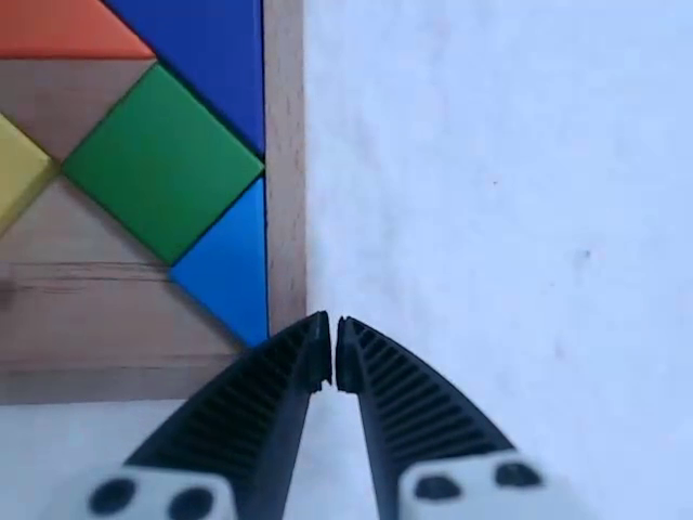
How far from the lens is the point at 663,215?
0.455 ft

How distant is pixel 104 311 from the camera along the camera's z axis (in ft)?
0.42

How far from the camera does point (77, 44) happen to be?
118 mm

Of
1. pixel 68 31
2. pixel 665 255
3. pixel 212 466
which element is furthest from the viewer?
pixel 665 255

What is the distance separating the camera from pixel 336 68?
5.03 inches

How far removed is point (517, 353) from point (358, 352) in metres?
0.06

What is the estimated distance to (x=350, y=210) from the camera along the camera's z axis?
133 millimetres

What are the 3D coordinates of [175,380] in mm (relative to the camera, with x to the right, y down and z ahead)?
(-48, 33, 132)

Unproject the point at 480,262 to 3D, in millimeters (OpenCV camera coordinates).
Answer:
(35, 1, 137)

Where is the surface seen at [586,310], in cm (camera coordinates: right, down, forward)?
(6.7, 1.4, 14.1)

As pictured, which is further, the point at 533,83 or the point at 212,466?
the point at 533,83

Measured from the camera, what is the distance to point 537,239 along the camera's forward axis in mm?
138

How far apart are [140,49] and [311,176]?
0.166ft

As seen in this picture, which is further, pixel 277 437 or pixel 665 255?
pixel 665 255

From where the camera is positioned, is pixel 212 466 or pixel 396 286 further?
pixel 396 286

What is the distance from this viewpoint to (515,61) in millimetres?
130

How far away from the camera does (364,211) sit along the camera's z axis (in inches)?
5.26

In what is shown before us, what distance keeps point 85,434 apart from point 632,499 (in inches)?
6.49

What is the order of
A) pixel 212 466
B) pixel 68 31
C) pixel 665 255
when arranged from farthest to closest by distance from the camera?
pixel 665 255 → pixel 68 31 → pixel 212 466

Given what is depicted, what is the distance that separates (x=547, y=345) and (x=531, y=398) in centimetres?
1.7

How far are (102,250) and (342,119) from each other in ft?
0.23

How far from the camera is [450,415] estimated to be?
9.1 centimetres

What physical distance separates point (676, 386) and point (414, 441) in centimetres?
10.5
